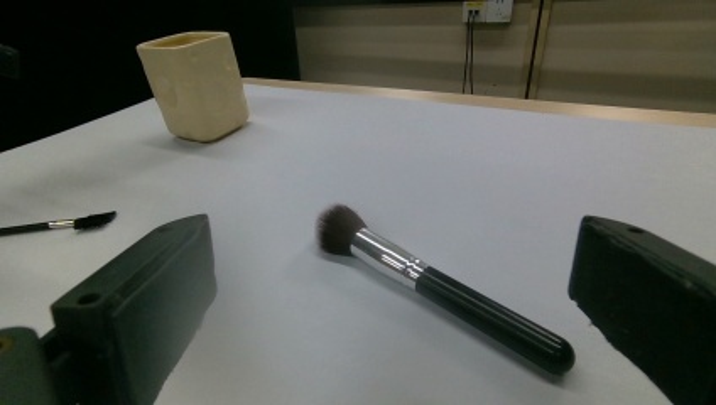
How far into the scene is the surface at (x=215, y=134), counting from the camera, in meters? 0.428
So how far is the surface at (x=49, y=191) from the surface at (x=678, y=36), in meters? 1.611
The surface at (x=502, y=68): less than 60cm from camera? No
